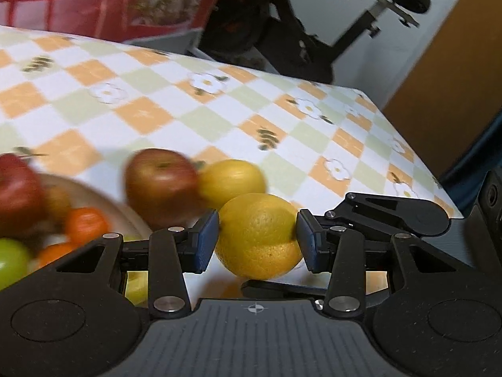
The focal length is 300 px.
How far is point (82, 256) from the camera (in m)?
0.075
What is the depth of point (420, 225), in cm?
18.9
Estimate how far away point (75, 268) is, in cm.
7.1
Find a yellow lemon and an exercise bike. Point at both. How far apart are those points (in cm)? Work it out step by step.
Yellow lemon: pixel (256, 246), depth ≈ 15.2 cm
Exercise bike: pixel (241, 23), depth ≈ 132.4 cm
Difference in the image plane ≈ 63.5 cm
Depth difference = 132.4 − 15.2 = 117.2 cm
Distance = √(difference in the image plane² + depth difference²) = √(63.5² + 117.2²) = 133.3 cm
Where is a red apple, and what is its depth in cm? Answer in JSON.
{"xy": [161, 179], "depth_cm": 20.6}
